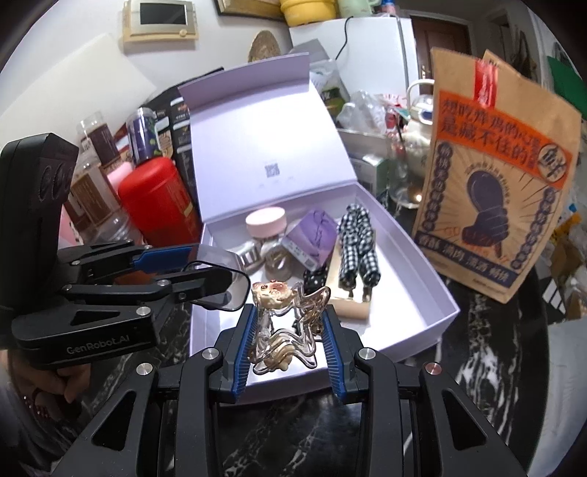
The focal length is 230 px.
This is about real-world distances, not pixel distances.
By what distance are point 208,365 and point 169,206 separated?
28.0cm

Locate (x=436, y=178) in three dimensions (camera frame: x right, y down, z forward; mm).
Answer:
(137, -67, 170)

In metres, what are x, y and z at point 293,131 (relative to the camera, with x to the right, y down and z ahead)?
(0.006, -0.176, 0.303)

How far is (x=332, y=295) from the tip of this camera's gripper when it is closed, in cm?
7.8

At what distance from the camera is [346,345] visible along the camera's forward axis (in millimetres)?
83

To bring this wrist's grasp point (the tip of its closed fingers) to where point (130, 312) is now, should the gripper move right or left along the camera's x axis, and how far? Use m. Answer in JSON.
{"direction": "left", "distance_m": 0.071}

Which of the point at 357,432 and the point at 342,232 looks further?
the point at 342,232

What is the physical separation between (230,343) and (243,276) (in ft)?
0.244

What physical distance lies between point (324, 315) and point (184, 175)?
1.227 feet

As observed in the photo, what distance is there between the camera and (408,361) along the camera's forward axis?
0.172m

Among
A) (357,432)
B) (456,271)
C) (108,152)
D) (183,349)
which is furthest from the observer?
(108,152)

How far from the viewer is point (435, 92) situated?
0.118 m

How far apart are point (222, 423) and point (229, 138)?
0.366m

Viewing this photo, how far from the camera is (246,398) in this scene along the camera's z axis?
0.161m

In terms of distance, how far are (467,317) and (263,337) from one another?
0.730 ft

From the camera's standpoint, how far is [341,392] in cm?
6.4

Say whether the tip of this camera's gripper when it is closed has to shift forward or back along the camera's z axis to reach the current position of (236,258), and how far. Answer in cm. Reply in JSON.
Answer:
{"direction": "forward", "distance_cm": 3.6}

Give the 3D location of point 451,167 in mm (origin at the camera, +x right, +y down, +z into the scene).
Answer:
(145, -74, 154)

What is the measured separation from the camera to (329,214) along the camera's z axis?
32.1 cm

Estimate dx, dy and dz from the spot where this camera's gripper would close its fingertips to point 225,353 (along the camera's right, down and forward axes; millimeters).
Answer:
(-26, 4, -49)

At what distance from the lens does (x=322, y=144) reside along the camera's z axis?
0.300 m

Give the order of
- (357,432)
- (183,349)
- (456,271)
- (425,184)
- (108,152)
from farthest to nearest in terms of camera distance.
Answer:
(108,152), (183,349), (456,271), (425,184), (357,432)

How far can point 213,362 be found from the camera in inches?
2.89

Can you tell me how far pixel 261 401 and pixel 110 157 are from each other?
1.377 feet

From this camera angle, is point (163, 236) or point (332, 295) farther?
point (163, 236)

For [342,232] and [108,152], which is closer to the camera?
[342,232]

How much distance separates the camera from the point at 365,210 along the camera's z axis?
0.223 meters
